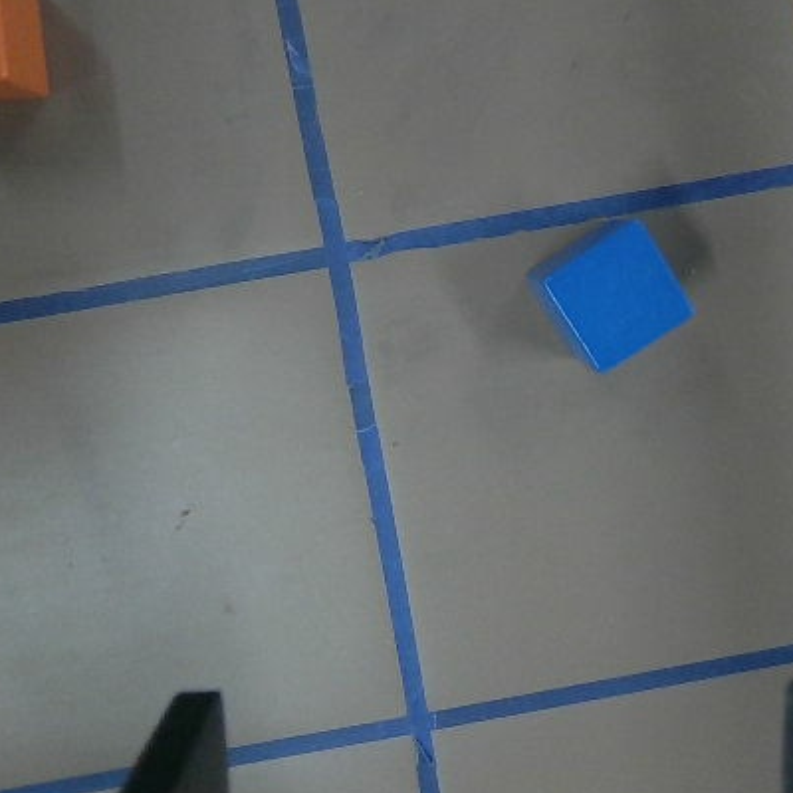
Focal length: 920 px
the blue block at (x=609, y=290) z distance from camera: 15.4 inches
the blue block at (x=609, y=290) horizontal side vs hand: Right
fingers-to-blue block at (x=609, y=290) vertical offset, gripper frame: 2.7 inches up
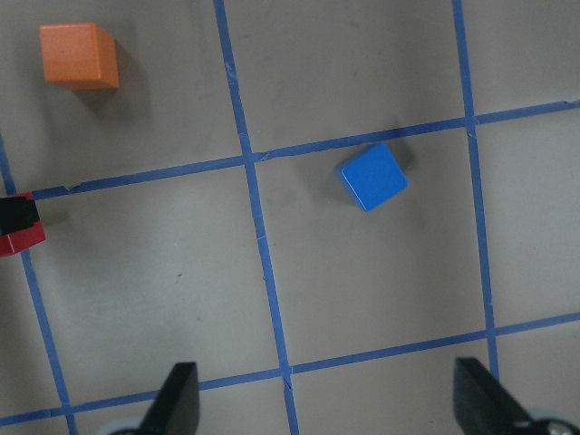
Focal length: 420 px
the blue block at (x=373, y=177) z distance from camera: 15.7 inches
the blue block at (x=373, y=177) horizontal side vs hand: Right
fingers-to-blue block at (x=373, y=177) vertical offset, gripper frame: 2.7 inches up
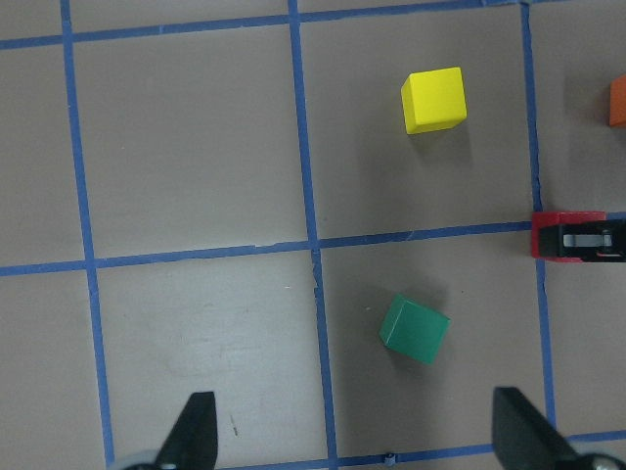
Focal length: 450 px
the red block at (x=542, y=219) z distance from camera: 18.3 inches
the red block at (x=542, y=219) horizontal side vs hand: Right
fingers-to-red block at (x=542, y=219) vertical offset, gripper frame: 1.6 inches up
